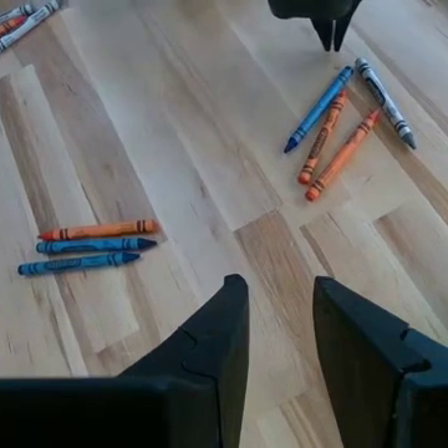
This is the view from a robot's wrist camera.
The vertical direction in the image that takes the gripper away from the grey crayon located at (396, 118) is down.
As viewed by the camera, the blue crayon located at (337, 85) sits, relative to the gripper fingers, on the right.
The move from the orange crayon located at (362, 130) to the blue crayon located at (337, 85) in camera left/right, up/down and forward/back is 0.6 inches to the left, 1.6 inches up and 0.7 inches forward.
